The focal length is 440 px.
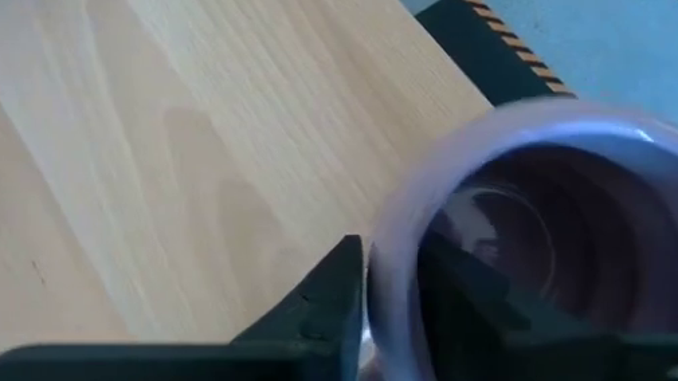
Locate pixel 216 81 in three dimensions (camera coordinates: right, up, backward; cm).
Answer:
(-5.9, 5.3, -21.1)

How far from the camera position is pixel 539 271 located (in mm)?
152

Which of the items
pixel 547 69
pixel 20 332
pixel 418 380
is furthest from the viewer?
pixel 547 69

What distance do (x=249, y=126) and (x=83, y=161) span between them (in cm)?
7.9

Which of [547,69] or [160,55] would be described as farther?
[547,69]

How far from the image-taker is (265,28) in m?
0.218

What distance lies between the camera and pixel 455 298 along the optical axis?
2.97 inches

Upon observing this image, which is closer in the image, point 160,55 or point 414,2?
point 160,55

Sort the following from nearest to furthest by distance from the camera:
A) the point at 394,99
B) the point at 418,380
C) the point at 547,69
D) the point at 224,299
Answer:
the point at 418,380 < the point at 224,299 < the point at 394,99 < the point at 547,69

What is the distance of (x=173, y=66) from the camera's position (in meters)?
0.214

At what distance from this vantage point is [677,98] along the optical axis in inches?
48.02

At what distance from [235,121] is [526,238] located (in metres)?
0.136

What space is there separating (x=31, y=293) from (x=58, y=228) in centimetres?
5.2

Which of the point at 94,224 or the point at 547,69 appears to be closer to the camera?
the point at 94,224

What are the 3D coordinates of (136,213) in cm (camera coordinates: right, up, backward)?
(-9.1, -1.1, -19.5)

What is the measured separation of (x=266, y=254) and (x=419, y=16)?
1.226 metres

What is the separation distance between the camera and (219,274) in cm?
18.7

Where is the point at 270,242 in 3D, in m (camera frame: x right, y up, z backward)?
(-0.030, -0.022, -0.190)

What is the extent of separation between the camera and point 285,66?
8.34 inches

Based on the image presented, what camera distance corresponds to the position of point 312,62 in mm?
212

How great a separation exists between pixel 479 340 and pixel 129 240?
0.170 meters

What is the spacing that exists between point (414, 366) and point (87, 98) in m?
0.200

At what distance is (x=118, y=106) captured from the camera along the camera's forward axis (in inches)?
8.22
